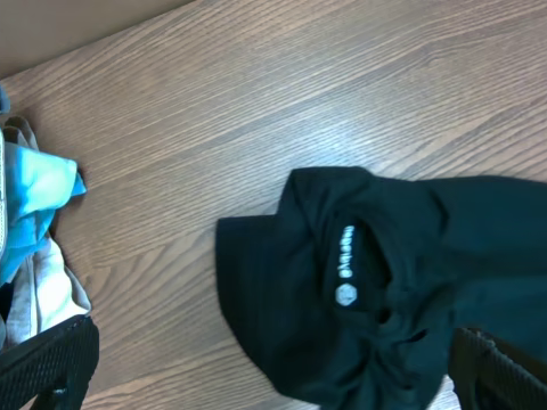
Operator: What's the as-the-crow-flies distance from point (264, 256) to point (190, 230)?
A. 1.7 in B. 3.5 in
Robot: B.
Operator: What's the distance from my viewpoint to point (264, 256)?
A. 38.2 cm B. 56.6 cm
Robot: A.
